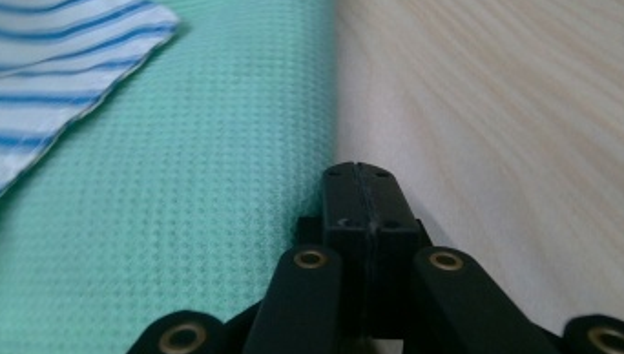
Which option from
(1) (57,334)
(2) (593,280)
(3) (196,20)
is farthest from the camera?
(3) (196,20)

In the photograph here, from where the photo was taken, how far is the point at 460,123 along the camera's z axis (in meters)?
0.124

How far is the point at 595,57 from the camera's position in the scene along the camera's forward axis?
0.130m

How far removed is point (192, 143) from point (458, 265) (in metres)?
0.063

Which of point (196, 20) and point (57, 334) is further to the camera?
point (196, 20)

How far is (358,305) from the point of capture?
7.5cm

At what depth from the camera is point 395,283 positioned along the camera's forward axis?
7.4 cm

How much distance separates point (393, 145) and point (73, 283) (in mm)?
91

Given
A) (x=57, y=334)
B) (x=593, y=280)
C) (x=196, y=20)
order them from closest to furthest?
(x=57, y=334) → (x=593, y=280) → (x=196, y=20)

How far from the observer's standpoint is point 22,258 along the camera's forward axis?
0.088m

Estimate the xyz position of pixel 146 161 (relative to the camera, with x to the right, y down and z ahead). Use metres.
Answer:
(-0.039, -0.004, 0.093)

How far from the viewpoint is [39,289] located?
8.5 cm

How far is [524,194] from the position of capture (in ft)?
0.373

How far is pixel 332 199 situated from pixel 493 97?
77 millimetres

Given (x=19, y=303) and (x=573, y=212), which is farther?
(x=573, y=212)

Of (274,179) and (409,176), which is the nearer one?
(274,179)

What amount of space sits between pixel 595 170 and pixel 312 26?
0.093 metres

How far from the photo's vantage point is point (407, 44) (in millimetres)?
138

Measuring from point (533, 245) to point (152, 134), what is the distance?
10.4cm

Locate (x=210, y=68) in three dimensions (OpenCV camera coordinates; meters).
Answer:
(-0.026, -0.028, 0.102)

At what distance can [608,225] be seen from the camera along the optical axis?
0.108 m

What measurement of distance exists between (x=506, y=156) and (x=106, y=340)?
114 mm

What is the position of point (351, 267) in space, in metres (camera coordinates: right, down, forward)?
(0.007, 0.017, 0.074)
